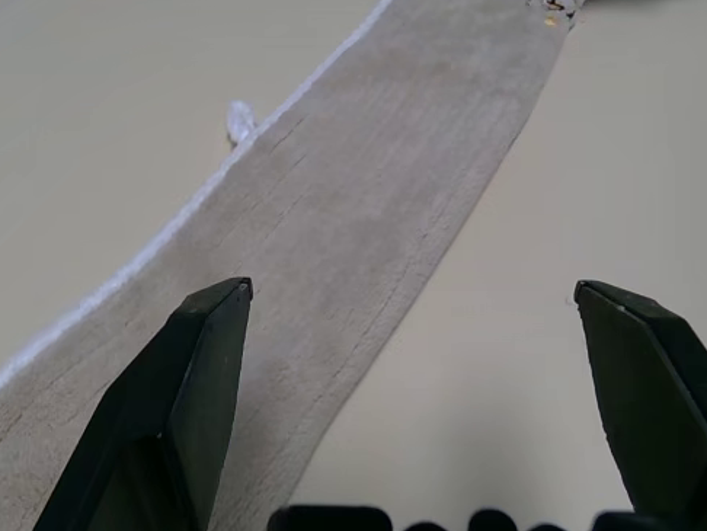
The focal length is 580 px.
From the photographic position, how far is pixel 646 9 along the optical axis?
1.164 feet

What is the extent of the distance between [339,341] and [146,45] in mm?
272

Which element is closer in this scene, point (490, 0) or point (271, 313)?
point (271, 313)

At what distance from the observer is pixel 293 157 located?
0.288 m

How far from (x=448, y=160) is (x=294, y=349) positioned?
12.2 cm

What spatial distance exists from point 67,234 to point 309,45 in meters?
0.187

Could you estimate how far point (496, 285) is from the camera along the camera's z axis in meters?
0.232

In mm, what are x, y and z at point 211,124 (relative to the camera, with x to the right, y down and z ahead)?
(-79, -78, 317)

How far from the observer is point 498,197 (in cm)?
26.2

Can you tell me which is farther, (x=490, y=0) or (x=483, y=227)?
(x=490, y=0)

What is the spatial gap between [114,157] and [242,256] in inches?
4.44

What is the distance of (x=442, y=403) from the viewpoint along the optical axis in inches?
8.00

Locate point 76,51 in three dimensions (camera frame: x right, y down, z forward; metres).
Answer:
(-0.188, -0.145, 0.383)

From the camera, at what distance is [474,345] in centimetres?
21.6

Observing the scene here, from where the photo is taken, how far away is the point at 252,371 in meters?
0.214

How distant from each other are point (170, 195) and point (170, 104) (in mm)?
80

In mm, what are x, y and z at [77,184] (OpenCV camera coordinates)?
(-142, -42, 295)

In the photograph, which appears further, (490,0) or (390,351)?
(490,0)

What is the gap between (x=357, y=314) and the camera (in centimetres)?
22.7

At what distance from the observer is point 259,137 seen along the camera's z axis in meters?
0.304

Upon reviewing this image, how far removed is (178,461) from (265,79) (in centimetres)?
29.8
